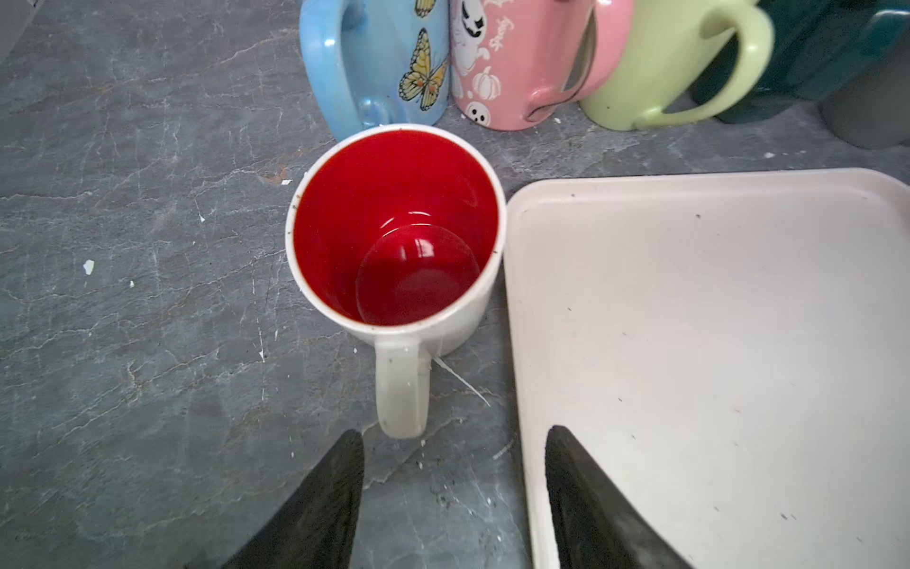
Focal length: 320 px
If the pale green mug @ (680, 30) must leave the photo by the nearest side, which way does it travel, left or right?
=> right
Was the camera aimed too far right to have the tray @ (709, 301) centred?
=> no
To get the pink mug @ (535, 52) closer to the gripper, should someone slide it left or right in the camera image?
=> left
